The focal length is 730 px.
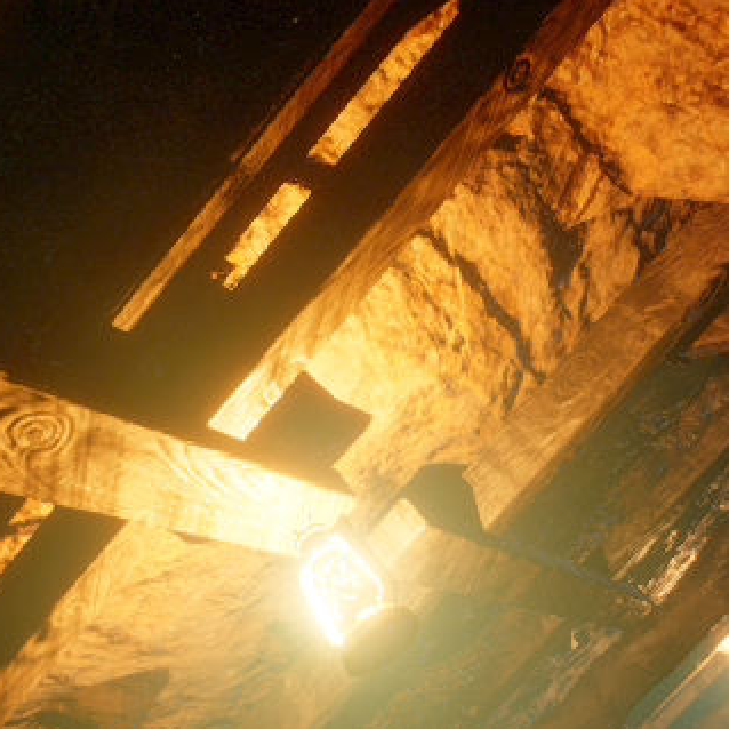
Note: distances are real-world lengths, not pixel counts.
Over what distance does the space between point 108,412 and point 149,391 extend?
1.45 feet

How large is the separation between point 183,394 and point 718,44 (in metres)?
2.02

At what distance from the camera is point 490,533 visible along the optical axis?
3277mm

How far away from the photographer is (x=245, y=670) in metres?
3.76

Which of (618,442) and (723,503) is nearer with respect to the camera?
(618,442)

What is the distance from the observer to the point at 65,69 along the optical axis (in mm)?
1726

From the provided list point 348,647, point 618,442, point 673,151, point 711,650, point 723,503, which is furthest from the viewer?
point 711,650

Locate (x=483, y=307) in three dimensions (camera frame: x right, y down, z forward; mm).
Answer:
(465, -226, 2844)

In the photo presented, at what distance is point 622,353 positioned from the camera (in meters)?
3.15

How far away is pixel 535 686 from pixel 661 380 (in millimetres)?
3206

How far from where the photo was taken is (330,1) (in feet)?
5.66

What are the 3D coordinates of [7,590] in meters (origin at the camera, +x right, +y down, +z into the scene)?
(-1.04, 0.66, 2.18)

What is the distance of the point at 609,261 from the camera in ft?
10.5

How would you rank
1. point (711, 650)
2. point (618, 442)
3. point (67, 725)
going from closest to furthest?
point (67, 725) < point (618, 442) < point (711, 650)

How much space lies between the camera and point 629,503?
5.29 metres

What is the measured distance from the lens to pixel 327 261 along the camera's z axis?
74.5 inches

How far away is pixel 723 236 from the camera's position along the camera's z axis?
10.1 feet

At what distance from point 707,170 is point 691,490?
2637mm

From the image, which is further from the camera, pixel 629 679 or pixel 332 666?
pixel 629 679

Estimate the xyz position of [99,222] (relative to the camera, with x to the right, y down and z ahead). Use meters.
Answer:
(-0.73, -0.39, 2.00)

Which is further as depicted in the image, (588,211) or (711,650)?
(711,650)

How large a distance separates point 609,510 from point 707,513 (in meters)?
1.34

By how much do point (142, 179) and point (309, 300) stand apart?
1.91 feet
